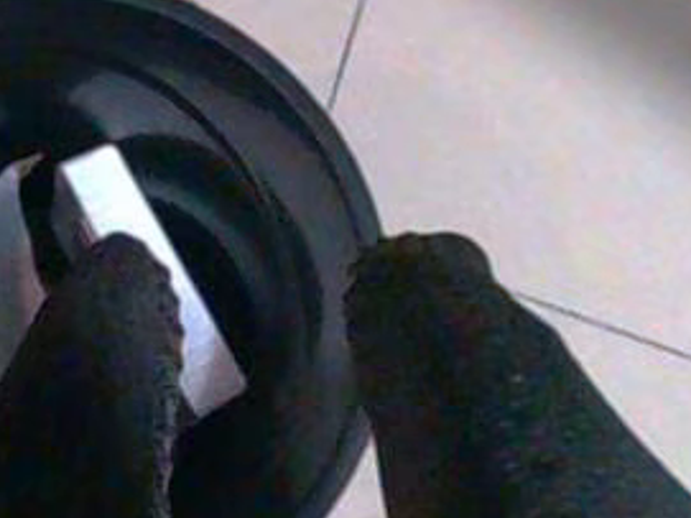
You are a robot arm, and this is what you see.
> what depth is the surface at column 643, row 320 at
Maybe 0.697 m.
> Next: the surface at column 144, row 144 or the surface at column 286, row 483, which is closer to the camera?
The surface at column 286, row 483 is in front.
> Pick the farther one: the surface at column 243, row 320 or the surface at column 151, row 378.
The surface at column 243, row 320 is the farther one.
